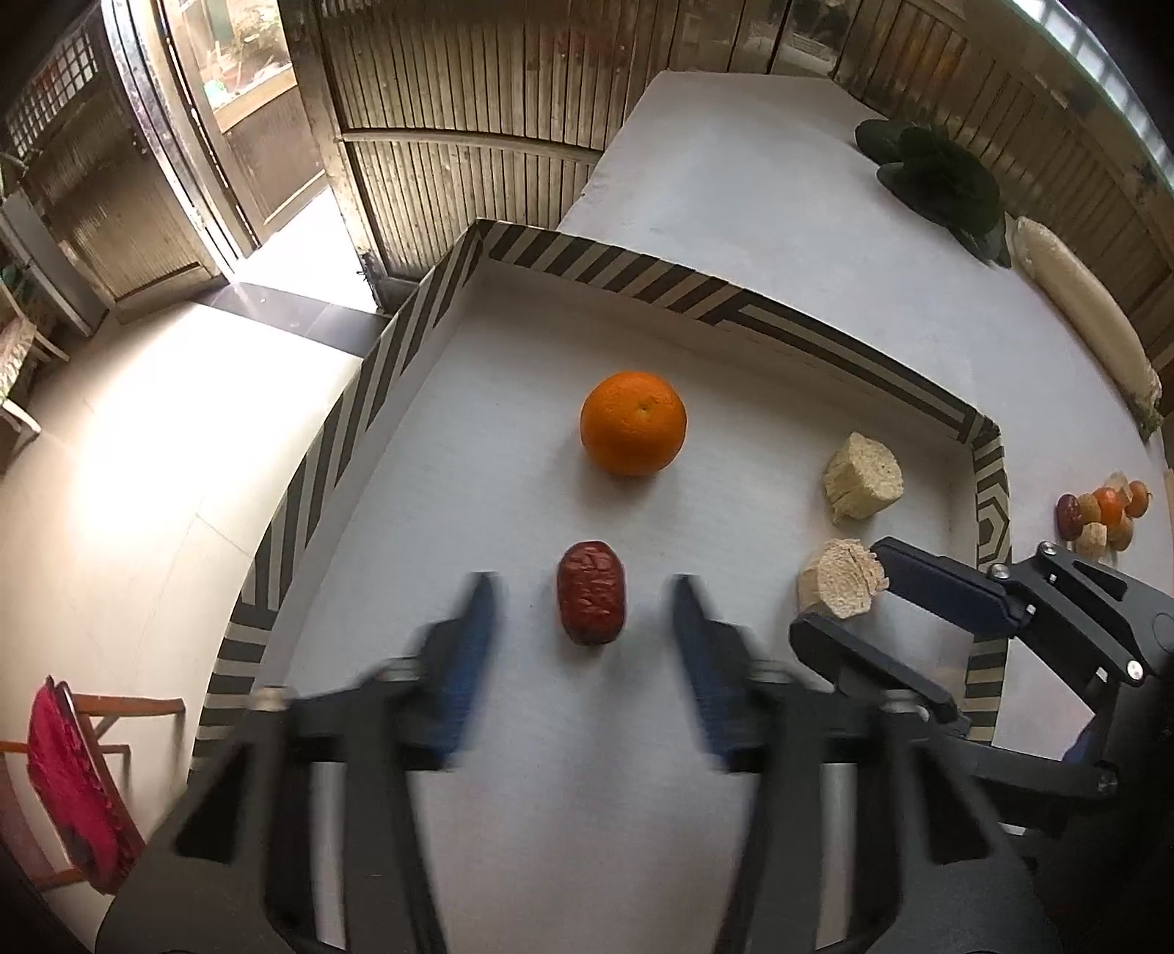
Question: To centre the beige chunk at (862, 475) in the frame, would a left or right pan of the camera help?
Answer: Right.

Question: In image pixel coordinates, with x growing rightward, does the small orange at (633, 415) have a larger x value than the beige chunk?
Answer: No.

